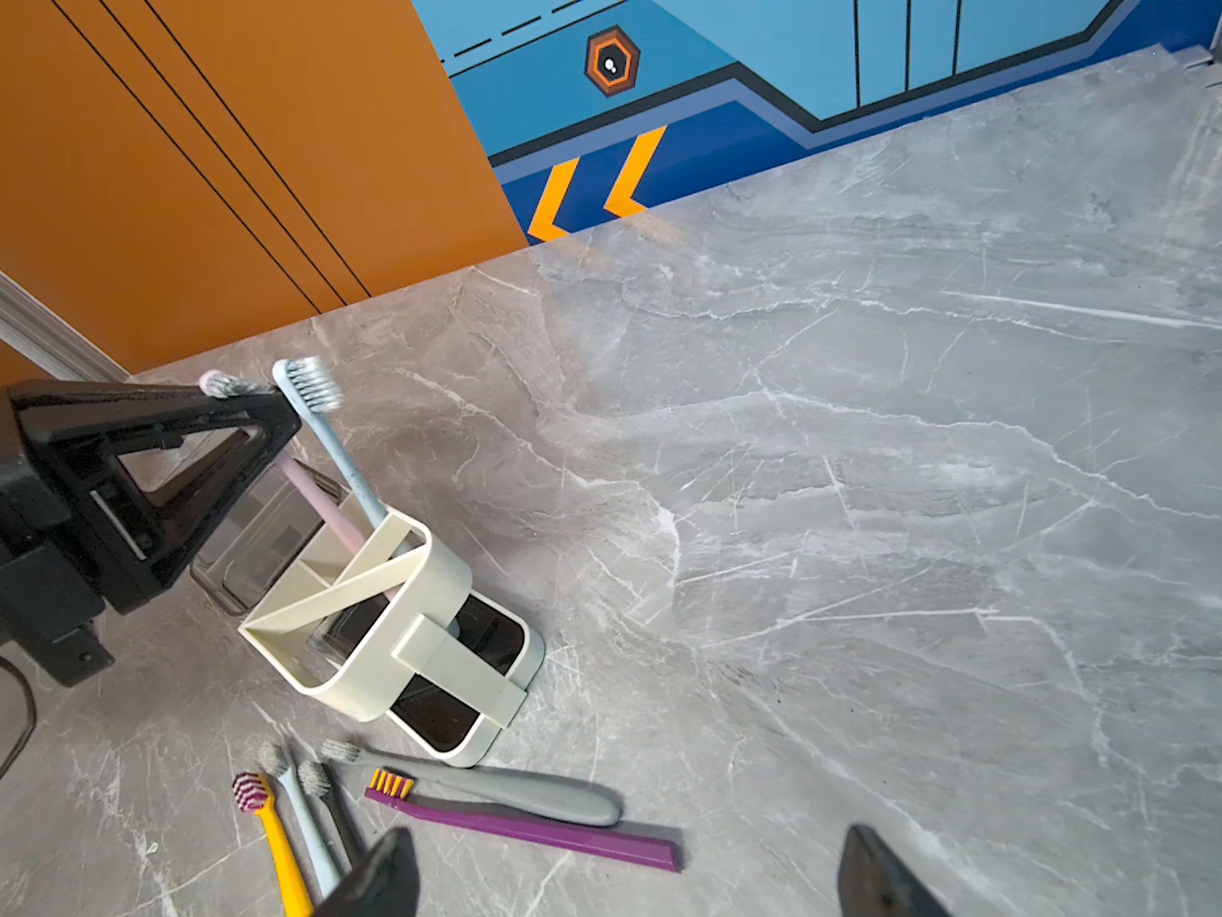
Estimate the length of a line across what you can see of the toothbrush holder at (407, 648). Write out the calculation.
Physical size ≈ 13.0 cm
Opposite edges: (299, 555), (502, 728)
Size in the image = √((502 − 299)² + (728 − 555)²) = 267 px
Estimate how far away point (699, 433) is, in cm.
39.3
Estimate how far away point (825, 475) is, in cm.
34.6
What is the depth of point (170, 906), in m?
0.34
